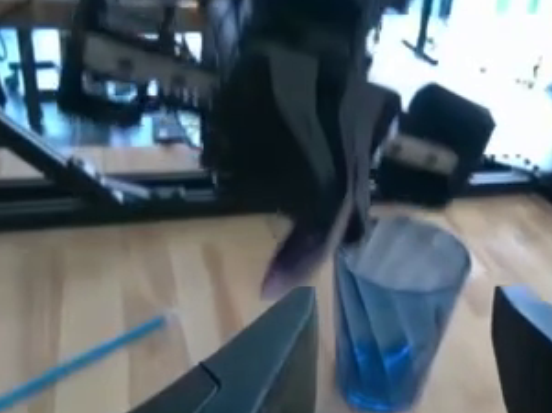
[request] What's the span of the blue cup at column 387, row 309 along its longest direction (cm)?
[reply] Probably 13.5 cm.
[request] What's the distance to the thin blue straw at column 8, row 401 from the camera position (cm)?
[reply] 38.0 cm from the camera.
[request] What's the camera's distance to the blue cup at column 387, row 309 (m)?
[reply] About 0.359 m.
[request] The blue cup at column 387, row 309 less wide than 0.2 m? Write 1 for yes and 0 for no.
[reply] 1
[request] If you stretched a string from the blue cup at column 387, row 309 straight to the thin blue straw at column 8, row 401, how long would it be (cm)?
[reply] Roughly 25.0 cm in a straight line.
